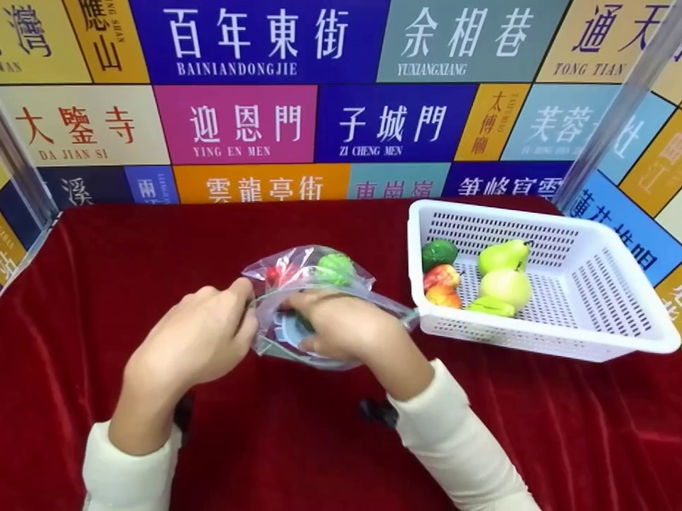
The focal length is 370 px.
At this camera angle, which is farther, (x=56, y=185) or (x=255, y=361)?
(x=56, y=185)

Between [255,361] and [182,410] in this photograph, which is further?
[255,361]

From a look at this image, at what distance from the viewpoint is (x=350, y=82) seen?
2.307 feet

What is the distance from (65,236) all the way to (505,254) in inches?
32.18

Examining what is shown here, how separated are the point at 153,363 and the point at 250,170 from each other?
58.6 centimetres

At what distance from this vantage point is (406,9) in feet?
2.063

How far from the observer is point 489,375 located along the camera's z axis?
57.7 centimetres

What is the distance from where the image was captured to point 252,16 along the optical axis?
595mm

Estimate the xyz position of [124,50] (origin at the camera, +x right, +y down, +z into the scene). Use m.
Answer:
(-0.366, -0.347, 0.599)

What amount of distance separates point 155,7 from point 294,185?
1.317 feet

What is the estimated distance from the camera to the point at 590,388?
580mm

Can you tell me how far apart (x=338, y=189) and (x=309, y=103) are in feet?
0.675

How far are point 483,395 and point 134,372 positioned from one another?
0.467 metres

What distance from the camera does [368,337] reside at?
0.370 metres

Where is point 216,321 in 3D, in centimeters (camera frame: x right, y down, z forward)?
(-10.8, 5.7, 31.3)

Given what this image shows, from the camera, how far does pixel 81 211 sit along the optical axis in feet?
2.445

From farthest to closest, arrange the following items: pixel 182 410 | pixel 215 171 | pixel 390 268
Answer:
pixel 215 171 > pixel 390 268 > pixel 182 410

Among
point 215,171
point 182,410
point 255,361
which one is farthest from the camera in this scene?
point 215,171

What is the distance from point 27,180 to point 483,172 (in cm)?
97.3

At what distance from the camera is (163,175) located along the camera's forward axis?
2.528 ft

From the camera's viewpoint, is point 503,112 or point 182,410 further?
point 503,112

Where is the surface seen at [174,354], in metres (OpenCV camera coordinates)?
(-0.132, 0.079, 0.282)

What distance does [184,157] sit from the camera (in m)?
0.749
